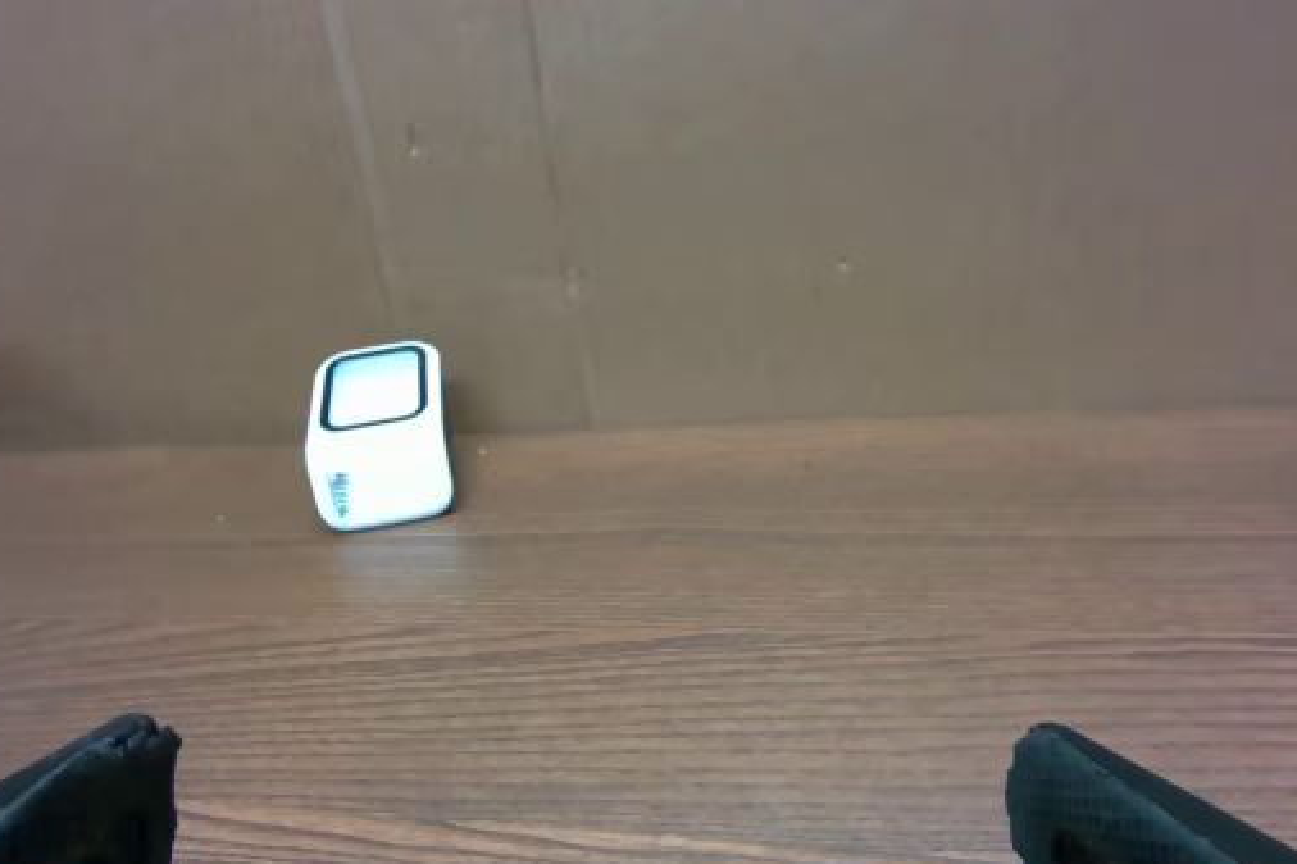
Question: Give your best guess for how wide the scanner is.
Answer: about 9.1cm

